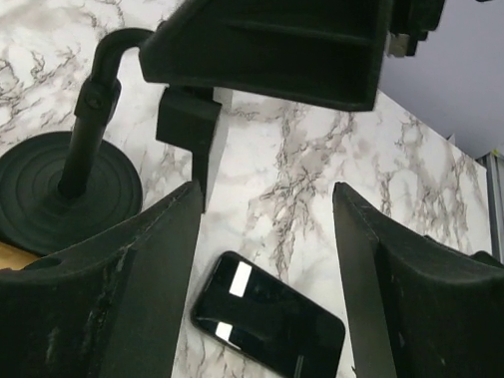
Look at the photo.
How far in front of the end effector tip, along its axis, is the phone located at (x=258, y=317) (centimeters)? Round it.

It's 2 centimeters.

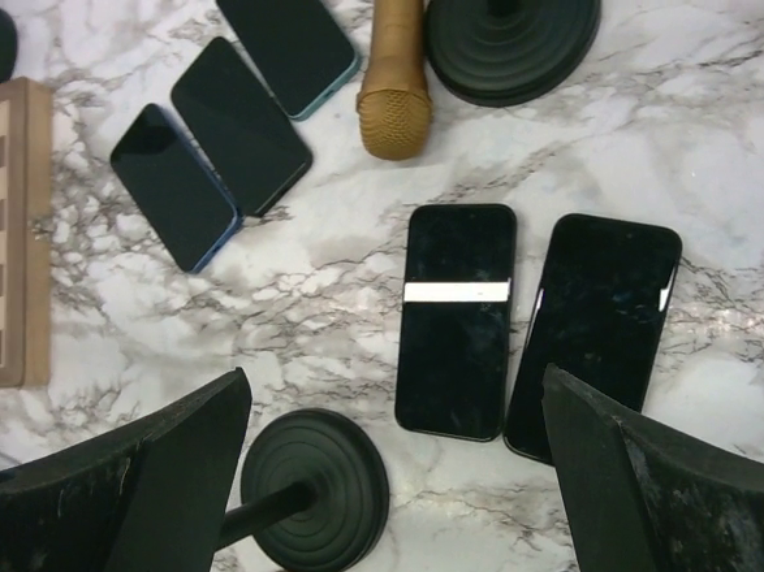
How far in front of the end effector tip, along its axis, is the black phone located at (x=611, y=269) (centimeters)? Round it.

It's 12 centimeters.

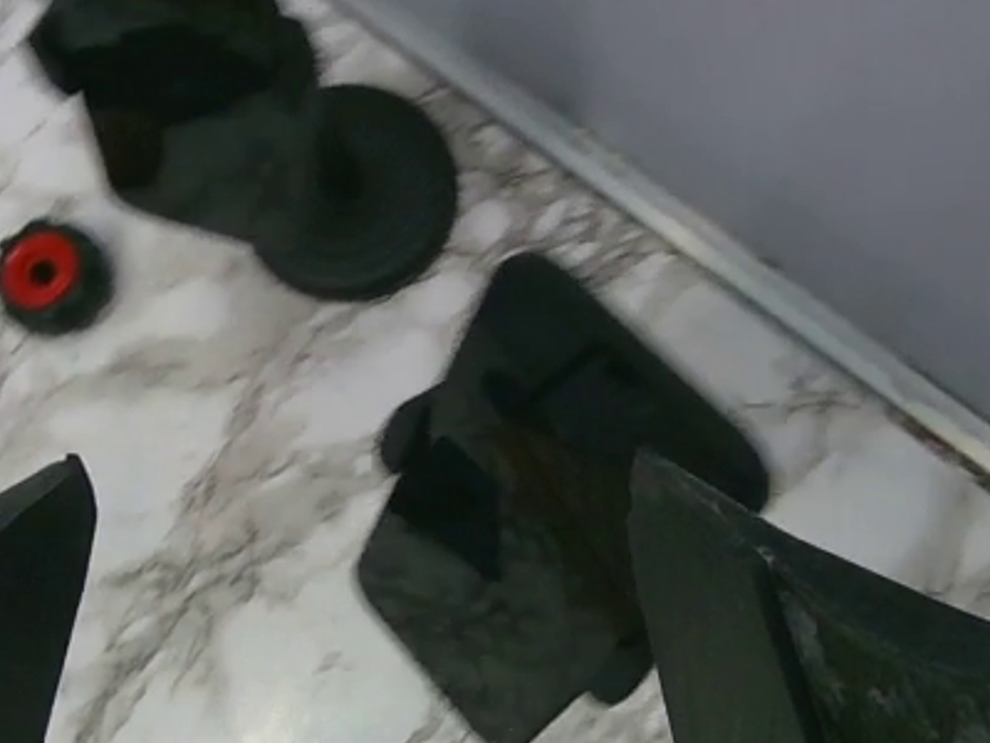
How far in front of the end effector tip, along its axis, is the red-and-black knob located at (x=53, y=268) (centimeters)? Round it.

It's 26 centimeters.

